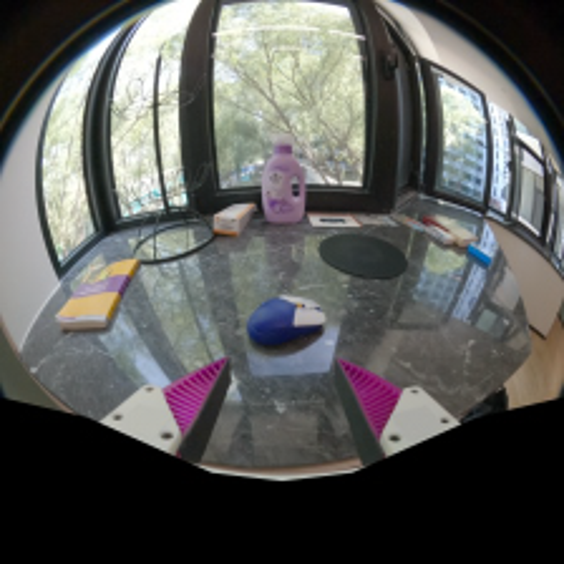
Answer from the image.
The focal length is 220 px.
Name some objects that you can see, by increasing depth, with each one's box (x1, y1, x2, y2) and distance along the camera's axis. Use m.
- blue and white mouse: [247, 295, 325, 345]; 0.275 m
- black round mat: [320, 234, 408, 279]; 0.481 m
- small white orange box: [214, 204, 257, 237]; 0.563 m
- purple detergent bottle: [262, 133, 305, 224]; 0.615 m
- white card: [307, 214, 360, 227]; 0.672 m
- black wire stand: [133, 164, 214, 264]; 0.733 m

